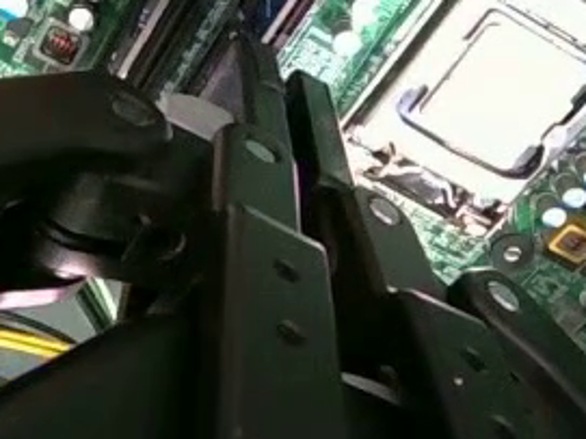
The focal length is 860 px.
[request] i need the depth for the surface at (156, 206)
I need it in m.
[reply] 0.108
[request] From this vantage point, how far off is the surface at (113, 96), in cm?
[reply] 11.2
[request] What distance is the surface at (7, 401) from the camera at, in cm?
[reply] 6.9
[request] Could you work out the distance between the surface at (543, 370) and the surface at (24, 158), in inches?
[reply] 2.7
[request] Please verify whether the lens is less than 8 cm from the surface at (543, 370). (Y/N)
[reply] N
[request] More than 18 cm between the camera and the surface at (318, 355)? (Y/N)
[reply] N
